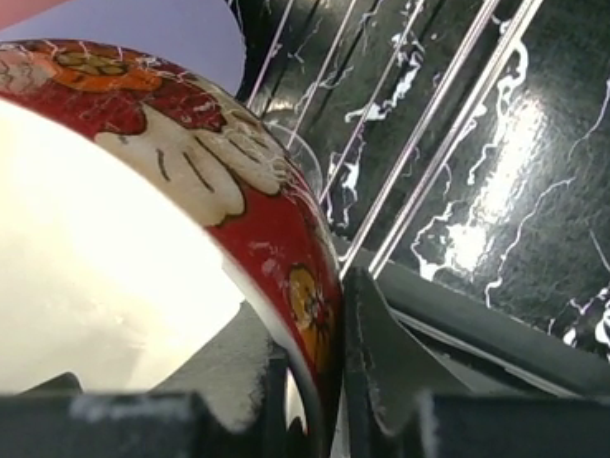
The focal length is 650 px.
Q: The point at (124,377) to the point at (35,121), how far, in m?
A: About 0.093 meters.
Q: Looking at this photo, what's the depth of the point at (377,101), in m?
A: 0.342 meters.
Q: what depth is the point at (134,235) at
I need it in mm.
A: About 151 millimeters.
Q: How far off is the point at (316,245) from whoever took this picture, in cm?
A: Roughly 11.2 centimeters from the viewpoint.
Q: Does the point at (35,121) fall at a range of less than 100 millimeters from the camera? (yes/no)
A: yes
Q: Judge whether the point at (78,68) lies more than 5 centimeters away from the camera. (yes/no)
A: yes
